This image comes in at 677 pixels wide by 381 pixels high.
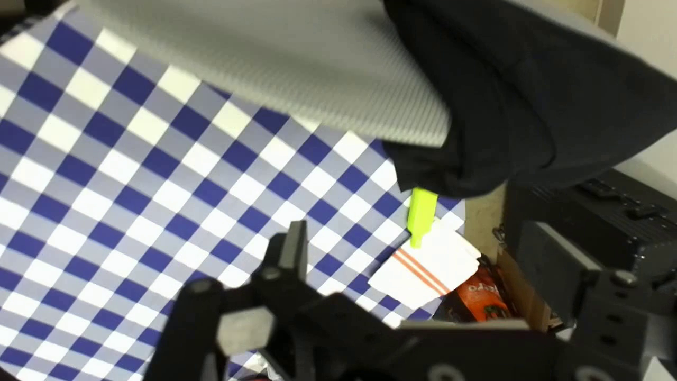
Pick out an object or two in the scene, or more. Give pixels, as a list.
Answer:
- backrest (296, 58)
- t-shirt (528, 90)

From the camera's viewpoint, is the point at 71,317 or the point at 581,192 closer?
the point at 71,317

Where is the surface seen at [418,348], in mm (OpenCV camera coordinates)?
(16, 32, 79)

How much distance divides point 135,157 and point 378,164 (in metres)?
0.380

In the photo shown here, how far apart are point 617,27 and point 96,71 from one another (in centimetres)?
159.2

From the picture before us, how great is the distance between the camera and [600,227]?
3.984ft

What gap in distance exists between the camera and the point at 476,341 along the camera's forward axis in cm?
9.2

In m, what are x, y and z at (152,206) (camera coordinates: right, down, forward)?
(-0.296, 0.022, 0.613)

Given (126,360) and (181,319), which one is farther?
(126,360)

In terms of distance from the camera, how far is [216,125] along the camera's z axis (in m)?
0.574

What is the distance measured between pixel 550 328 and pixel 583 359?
1.881 m

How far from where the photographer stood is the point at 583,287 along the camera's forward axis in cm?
12.4

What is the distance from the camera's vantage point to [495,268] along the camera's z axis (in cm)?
184.0

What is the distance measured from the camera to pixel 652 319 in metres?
0.111

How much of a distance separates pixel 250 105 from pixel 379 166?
0.779 ft

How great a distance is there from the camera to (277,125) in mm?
593

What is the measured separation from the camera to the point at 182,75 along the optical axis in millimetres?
532

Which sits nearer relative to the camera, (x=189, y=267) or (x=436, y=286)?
(x=189, y=267)
